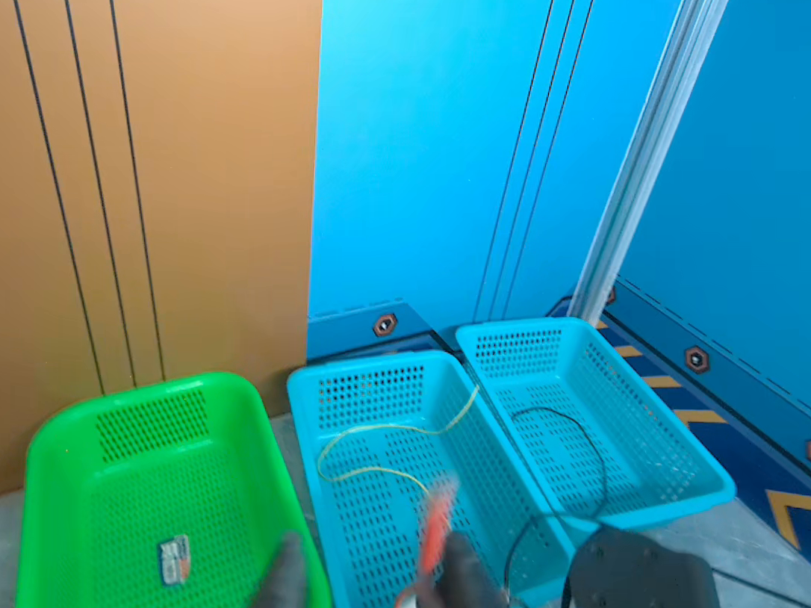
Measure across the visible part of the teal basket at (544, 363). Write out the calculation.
True size ≈ 36.5 cm
Edges: (490, 323), (669, 522)
Size in pixels = √((669 − 490)² + (522 − 323)²) = 268 px
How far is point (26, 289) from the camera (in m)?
0.54
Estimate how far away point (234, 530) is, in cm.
62.1
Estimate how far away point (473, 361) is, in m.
0.78
